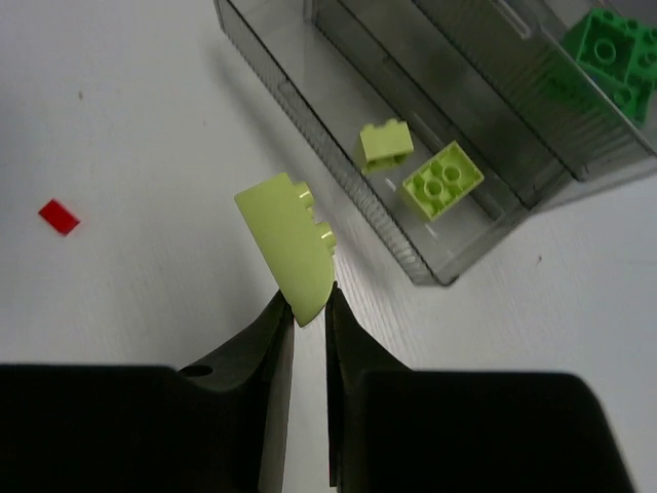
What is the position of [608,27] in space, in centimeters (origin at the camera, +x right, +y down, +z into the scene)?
(15.9, -12.8, 22.6)

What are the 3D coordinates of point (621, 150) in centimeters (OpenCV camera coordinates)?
(14.8, -5.2, 20.0)

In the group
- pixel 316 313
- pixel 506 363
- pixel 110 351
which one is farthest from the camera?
pixel 506 363

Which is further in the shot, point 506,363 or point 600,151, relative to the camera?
point 506,363

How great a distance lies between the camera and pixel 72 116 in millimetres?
320

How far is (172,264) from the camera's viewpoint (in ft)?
1.027

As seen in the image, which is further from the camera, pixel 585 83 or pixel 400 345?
pixel 400 345

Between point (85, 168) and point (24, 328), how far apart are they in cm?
12.9

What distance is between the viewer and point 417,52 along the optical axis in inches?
12.59

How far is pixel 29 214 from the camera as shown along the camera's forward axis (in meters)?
0.306

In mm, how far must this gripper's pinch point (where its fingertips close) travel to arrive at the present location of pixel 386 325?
188

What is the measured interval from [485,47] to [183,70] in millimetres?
240

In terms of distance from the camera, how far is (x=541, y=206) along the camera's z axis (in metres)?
0.278

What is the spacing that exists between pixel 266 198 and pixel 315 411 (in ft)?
0.753

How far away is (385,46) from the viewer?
13.84 inches

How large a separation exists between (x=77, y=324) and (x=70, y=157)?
0.131 meters

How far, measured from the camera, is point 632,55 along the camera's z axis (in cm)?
21.9

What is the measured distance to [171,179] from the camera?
1.056 ft

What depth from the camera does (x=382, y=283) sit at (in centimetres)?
32.9

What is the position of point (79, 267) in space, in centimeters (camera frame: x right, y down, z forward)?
(-19.1, 1.1, 30.5)

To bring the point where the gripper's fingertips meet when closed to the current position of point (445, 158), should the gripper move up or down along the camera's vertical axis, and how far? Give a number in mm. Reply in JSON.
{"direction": "up", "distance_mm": 79}

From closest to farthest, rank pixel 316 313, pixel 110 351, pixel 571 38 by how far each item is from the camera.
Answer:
pixel 316 313, pixel 571 38, pixel 110 351

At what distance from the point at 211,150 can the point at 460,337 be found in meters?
0.255

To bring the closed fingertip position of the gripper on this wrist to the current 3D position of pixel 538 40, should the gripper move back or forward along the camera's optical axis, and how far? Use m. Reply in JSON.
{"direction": "forward", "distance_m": 0.047}

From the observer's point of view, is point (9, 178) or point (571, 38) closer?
point (571, 38)

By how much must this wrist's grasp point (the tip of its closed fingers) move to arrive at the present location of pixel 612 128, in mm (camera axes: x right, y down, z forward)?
(147, -78, 48)

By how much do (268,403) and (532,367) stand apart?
324 millimetres
